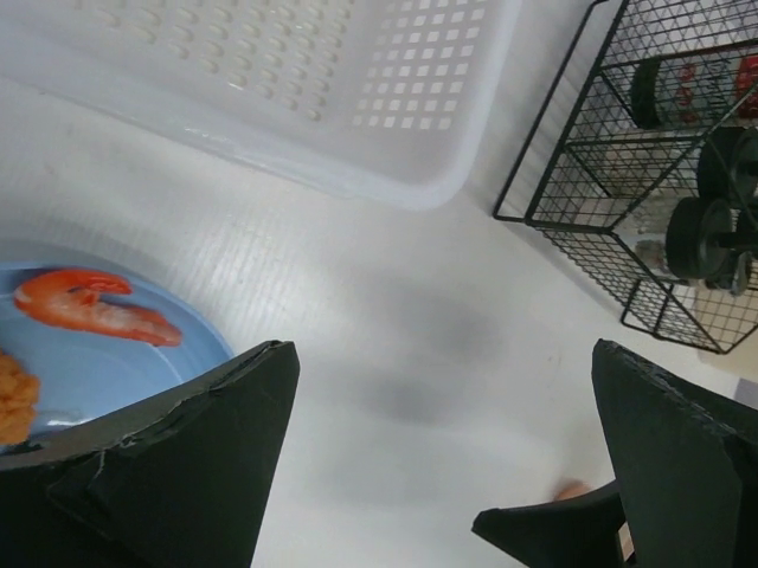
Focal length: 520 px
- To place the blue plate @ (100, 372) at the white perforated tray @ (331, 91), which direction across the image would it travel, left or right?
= right
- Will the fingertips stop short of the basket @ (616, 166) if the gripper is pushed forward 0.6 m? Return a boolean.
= false
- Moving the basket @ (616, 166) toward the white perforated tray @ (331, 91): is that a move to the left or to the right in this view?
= left
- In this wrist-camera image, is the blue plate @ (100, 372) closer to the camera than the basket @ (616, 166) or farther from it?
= closer
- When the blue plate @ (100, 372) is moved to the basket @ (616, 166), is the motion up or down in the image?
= up
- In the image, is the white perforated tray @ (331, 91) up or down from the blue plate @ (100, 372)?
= up
